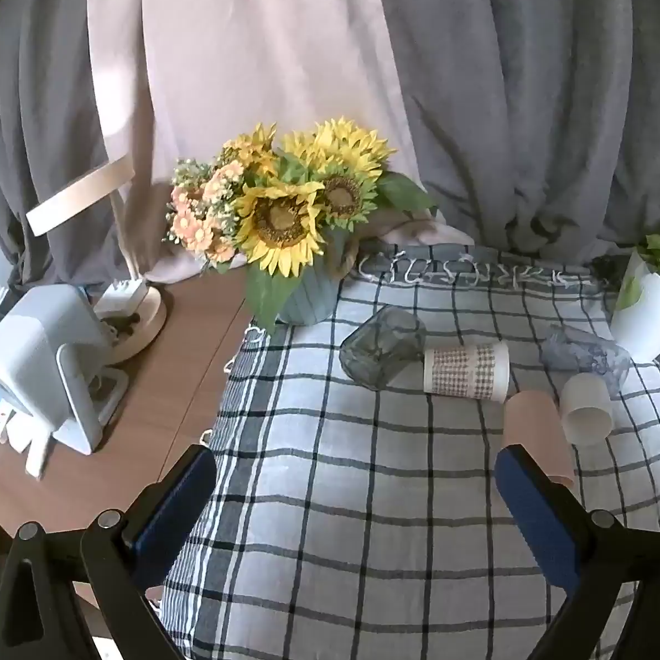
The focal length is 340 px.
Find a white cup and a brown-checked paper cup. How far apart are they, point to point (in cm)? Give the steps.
White cup: pixel (585, 403), depth ~ 29.9 cm
Brown-checked paper cup: pixel (474, 370), depth ~ 34.7 cm
Difference across the image ~ 12.2 cm
Depth difference = 34.7 - 29.9 = 4.8 cm
Straight-line distance = sqrt(difference across the image**2 + depth difference**2) = sqrt(12.2**2 + 4.8**2) = 13.1 cm
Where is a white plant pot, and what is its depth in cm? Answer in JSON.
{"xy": [646, 327], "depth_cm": 37.0}
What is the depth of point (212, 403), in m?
0.399
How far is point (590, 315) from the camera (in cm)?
48.4
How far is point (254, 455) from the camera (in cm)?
34.4
